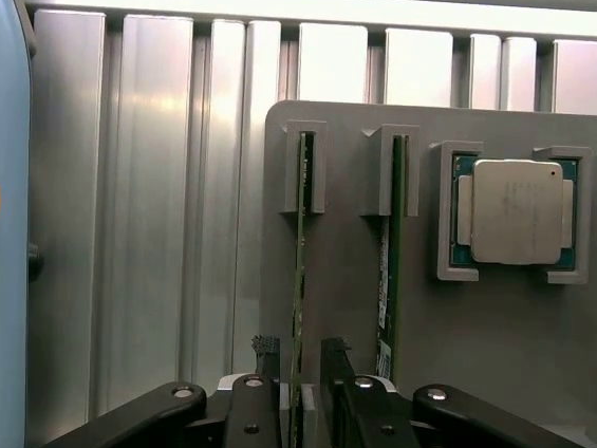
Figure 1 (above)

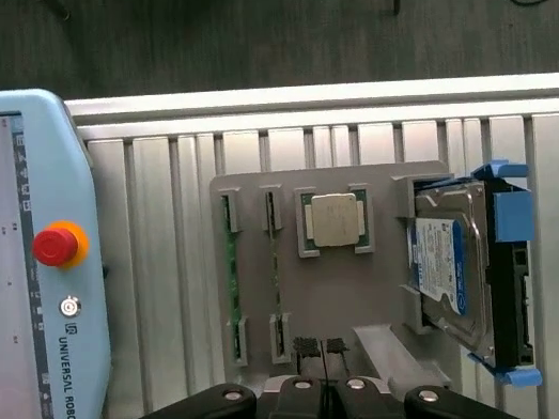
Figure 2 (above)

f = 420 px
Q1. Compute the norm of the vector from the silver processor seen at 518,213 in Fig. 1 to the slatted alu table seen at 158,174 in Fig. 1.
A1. Around 15.5 centimeters

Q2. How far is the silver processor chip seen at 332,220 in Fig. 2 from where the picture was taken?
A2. Around 35.2 centimeters

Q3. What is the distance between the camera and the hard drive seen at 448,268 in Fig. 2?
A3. Around 27.0 centimeters

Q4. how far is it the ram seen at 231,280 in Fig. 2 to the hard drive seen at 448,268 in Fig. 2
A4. Around 17.3 centimeters

